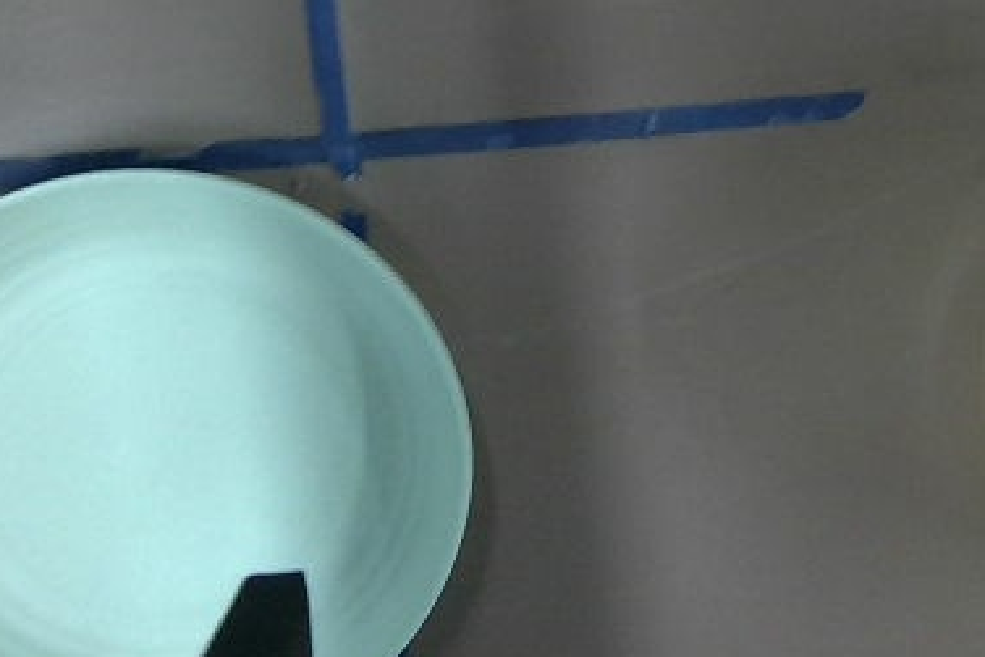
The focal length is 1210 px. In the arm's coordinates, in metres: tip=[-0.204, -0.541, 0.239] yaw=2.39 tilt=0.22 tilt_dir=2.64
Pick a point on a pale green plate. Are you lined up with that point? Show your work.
Pale green plate: pixel (137, 391)
Going straight down, the gripper lands at: (456, 291)
Gap right in the picture ≈ -0.106 m
Gap up in the picture ≈ -0.028 m
Picture right, in the arm's axes = (cos(yaw), sin(yaw)) = (cos(2.39), sin(2.39)) = (-0.731, 0.683)
Picture up, in the arm's axes = (-sin(yaw), cos(yaw)) = (-0.683, -0.731)
Move = gap right · picture right + gap up · picture up = -0.106 · (-0.731, 0.683) + (-0.028) · (-0.683, -0.731) = (0.097, -0.052) m
New position = tip + move = (-0.204, -0.541) + (0.097, -0.052) = (-0.107, -0.593) m
Length of the move = √(0.097² + (-0.052)²) = 0.110 m
Lined up (within 0.02 m)? 0.110 ≥ 0.02, so no
